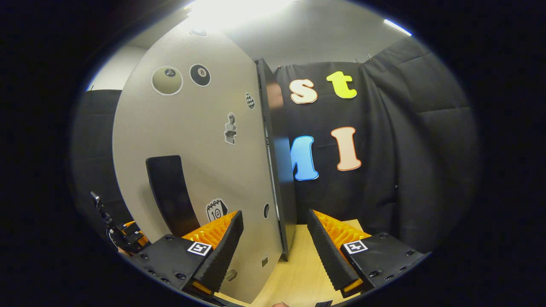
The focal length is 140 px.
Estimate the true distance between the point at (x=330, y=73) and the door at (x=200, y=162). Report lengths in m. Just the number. 1.113
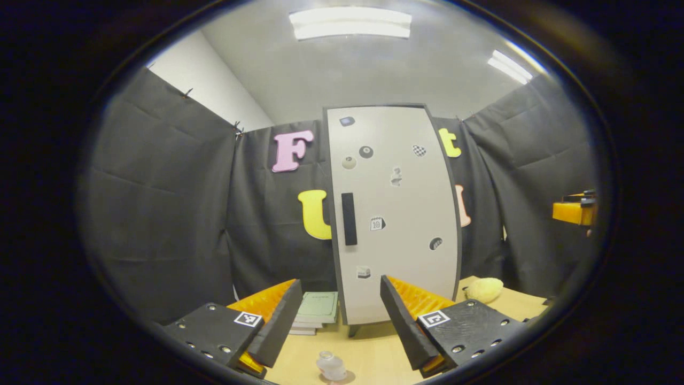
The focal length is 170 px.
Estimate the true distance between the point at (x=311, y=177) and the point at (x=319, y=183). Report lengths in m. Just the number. 0.072
